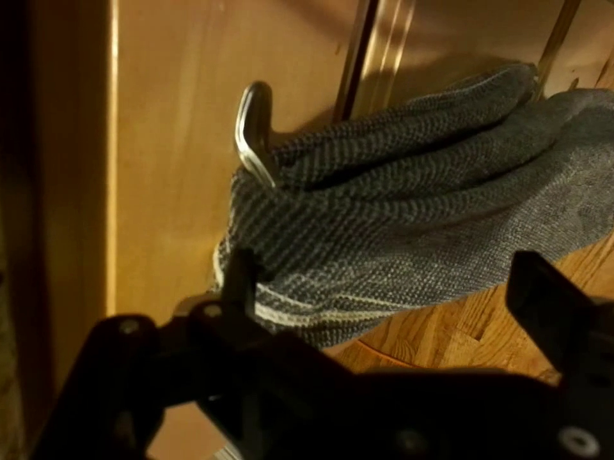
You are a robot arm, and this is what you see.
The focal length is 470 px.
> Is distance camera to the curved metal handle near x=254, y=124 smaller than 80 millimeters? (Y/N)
N
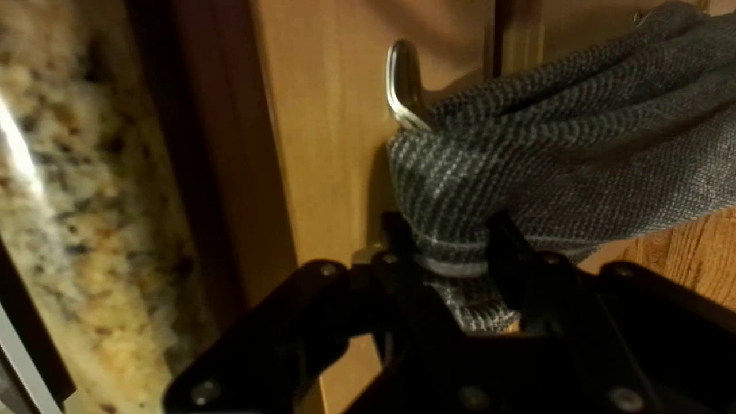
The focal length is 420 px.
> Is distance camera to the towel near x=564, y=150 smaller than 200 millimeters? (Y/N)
Y
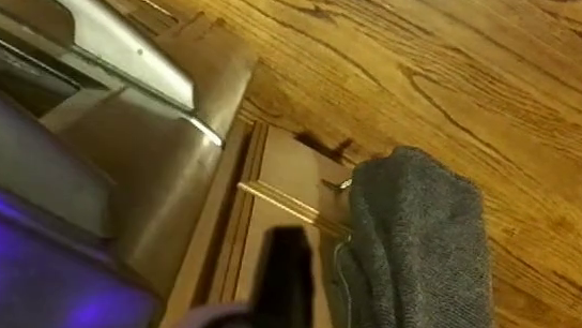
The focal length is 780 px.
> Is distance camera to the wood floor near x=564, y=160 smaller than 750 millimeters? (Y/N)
N
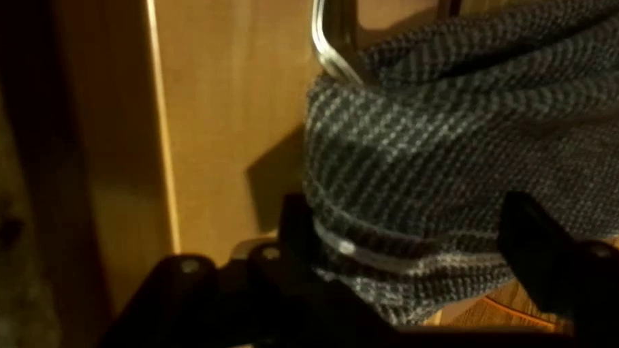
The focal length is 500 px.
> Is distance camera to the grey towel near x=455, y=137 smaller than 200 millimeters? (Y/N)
Y
